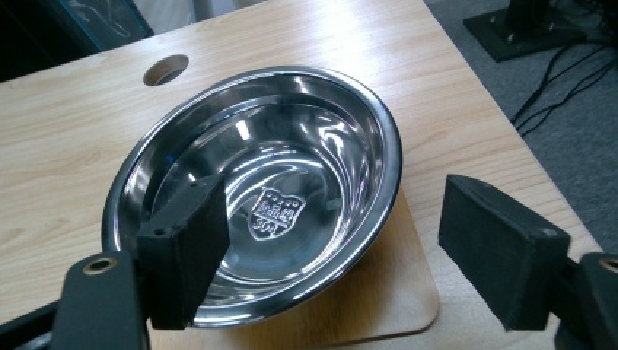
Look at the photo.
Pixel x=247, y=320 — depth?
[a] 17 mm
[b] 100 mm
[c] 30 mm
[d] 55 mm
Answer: b
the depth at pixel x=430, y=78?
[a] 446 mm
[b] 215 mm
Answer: b
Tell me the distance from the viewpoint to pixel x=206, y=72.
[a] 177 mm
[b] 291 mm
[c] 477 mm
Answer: b
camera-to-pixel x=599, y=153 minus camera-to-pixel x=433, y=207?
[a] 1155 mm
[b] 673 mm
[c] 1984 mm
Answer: b
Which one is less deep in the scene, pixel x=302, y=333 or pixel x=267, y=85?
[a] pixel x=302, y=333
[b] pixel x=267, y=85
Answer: a
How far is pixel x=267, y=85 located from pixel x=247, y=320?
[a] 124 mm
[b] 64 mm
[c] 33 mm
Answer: a
